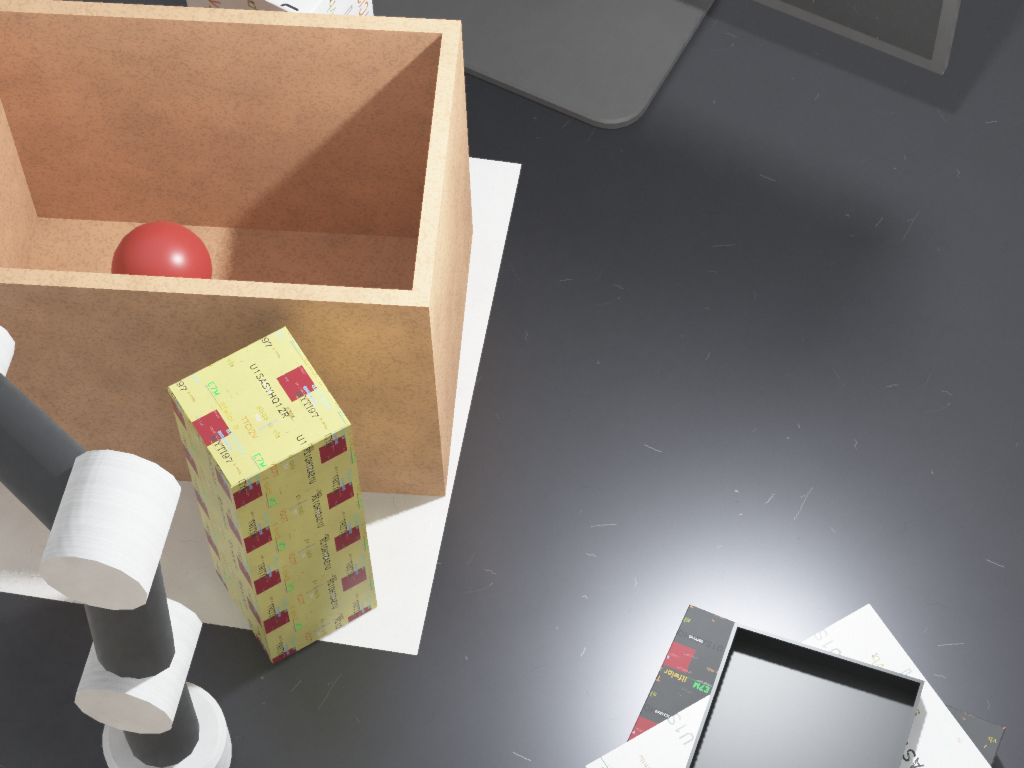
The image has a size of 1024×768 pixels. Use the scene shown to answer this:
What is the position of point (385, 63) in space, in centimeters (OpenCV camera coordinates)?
(-7.6, -19.2, 153.0)

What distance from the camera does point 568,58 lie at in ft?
5.756

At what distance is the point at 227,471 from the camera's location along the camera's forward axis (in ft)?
4.427

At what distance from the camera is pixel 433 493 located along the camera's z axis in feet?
5.218

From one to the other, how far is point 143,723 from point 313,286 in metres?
0.256

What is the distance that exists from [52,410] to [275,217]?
22.6 centimetres

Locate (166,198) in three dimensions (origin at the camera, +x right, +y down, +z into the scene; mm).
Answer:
(-226, -121, 1672)

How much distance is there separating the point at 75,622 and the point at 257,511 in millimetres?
229

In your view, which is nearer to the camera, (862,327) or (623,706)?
(623,706)

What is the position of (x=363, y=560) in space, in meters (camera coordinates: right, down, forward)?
(-0.087, 0.103, 1.496)

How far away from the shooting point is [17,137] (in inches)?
64.01

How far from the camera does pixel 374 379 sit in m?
1.476

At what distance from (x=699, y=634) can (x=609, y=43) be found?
464 millimetres

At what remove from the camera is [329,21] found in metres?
1.507

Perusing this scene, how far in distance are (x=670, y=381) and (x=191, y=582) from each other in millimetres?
329

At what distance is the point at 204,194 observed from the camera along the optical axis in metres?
1.665

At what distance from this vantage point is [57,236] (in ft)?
5.561

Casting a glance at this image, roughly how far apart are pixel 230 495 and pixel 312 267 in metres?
0.347

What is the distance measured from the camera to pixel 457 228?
61.66 inches

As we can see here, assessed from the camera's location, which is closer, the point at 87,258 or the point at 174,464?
the point at 174,464
